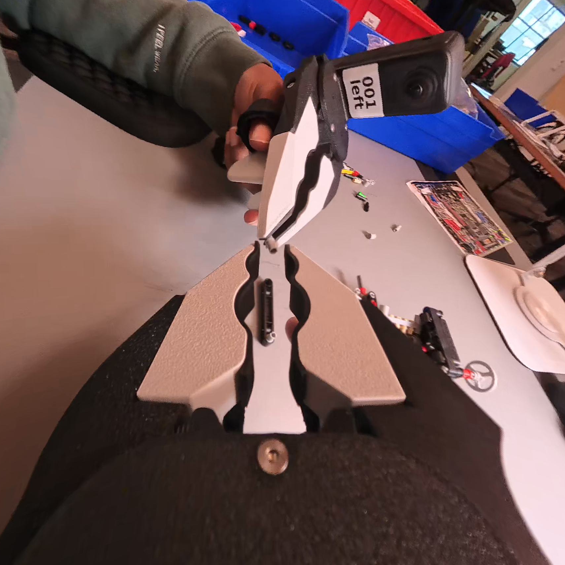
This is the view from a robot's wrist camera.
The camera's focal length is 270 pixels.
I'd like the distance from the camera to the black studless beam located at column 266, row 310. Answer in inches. Roughly 8.3 inches
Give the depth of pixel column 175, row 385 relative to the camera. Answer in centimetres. Roughly 6.6 centimetres
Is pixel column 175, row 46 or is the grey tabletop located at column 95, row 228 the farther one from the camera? Pixel column 175, row 46
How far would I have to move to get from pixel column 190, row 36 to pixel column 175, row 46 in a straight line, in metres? Roughly 0.017 metres
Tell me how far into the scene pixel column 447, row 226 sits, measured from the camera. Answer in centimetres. Roughly 43.4 centimetres
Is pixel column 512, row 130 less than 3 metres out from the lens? Yes
